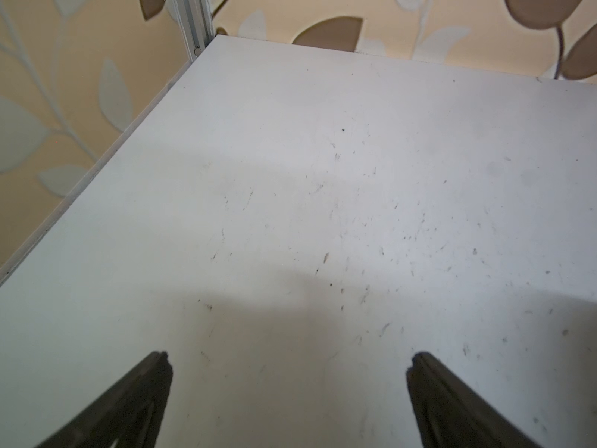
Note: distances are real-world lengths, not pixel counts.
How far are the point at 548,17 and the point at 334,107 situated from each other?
283mm

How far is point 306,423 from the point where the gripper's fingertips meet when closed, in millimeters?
57

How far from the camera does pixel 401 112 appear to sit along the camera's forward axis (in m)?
0.276

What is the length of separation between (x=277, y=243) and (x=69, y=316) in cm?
13.8

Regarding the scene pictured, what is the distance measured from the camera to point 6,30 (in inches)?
6.89

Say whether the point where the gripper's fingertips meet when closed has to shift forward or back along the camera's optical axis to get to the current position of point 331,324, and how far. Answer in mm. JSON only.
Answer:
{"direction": "forward", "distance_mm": 60}

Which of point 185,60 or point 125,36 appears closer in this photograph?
point 125,36

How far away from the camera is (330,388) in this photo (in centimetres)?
13.7

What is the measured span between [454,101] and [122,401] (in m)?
0.364

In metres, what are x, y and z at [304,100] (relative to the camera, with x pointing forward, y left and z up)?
(0.285, -0.006, 0.132)

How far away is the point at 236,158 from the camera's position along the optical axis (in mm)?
231

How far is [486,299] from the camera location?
6.56 inches

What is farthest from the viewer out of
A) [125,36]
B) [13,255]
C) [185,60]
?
[185,60]

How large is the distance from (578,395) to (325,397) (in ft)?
0.449

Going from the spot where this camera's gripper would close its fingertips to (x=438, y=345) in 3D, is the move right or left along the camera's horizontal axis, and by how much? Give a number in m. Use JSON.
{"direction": "right", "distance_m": 0.085}

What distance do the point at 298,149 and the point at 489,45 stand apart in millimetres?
311

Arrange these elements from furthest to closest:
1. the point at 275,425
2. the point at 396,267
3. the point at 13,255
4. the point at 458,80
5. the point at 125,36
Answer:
the point at 458,80
the point at 125,36
the point at 13,255
the point at 396,267
the point at 275,425

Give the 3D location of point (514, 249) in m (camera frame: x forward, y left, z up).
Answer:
(0.188, -0.158, -0.017)

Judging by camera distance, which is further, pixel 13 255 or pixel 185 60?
pixel 185 60

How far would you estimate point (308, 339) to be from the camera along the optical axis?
15.0 cm

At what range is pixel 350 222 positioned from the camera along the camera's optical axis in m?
0.196

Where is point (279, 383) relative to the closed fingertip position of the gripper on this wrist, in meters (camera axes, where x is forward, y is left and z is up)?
(0.042, 0.008, -0.032)

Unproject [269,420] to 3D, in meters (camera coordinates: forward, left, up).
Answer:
(0.129, 0.015, -0.095)

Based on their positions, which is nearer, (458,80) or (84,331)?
(84,331)

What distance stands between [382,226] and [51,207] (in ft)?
0.967

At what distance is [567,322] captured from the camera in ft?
0.528

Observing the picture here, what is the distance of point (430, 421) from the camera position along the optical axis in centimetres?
8.5
